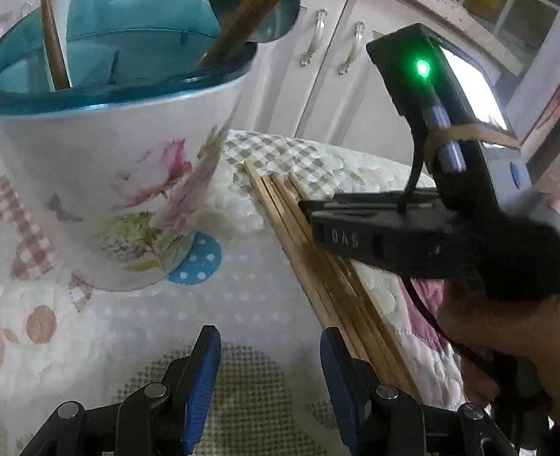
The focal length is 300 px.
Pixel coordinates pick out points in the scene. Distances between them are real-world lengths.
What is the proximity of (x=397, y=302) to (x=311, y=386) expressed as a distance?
0.09 metres

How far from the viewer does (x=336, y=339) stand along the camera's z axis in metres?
0.10

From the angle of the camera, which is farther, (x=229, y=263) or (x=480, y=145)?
(x=229, y=263)

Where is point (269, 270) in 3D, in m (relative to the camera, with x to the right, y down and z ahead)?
(-0.006, 0.026, 0.181)

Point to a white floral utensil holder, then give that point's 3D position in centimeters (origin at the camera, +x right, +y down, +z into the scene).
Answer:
(113, 180), at (-5.2, -1.6, 8.4)

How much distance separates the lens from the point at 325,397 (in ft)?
0.44

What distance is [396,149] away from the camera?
65.1cm

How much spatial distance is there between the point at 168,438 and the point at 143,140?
8.1 centimetres

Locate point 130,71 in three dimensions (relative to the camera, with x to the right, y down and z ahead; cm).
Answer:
(-8.0, -8.9, 13.3)

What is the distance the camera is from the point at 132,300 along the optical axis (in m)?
0.14

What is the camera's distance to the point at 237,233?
19.4 cm

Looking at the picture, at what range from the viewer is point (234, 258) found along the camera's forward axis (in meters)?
0.18

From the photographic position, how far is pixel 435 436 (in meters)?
0.06

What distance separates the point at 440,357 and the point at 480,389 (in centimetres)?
6.4

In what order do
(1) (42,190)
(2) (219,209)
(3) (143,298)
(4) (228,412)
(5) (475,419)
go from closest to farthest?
(5) (475,419) < (1) (42,190) < (4) (228,412) < (3) (143,298) < (2) (219,209)

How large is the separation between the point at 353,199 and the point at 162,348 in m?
0.14

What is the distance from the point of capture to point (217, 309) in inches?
6.06

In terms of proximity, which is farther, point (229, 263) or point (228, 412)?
point (229, 263)
